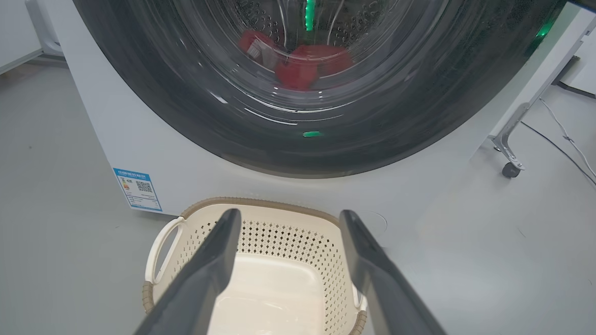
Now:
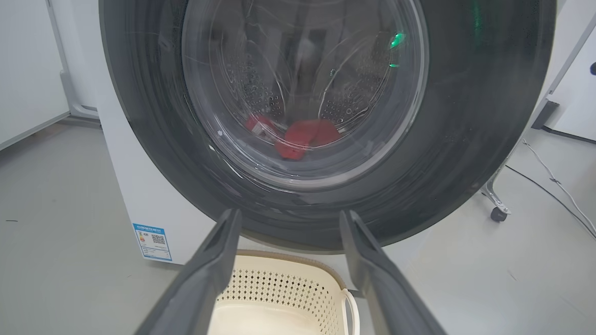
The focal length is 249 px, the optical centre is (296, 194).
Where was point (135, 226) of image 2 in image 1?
[116, 171]
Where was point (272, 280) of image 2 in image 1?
[272, 232]
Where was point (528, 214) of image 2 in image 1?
[540, 171]
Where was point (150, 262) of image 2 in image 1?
[138, 213]
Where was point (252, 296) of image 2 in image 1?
[250, 248]
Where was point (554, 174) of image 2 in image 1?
[567, 131]
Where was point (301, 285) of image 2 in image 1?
[303, 237]
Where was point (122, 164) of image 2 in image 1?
[89, 93]
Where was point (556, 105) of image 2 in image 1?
[577, 59]
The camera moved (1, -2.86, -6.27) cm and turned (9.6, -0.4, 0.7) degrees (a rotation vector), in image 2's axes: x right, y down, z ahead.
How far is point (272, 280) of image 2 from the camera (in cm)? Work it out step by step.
Match in image 1: (272, 232)
Lens distortion: small
Corrected for the turn = (272, 232) rotated by (-9.6, 0.4, -0.7) degrees = (274, 276)
Disparity in y = 276 - 280 = -4 px, too small to triangulate
Depth by eye ≈ 51.6 cm
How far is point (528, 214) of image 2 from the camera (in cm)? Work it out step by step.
Match in image 1: (540, 171)
Lens distortion: too large to triangulate
Depth by eye ≈ 110.4 cm
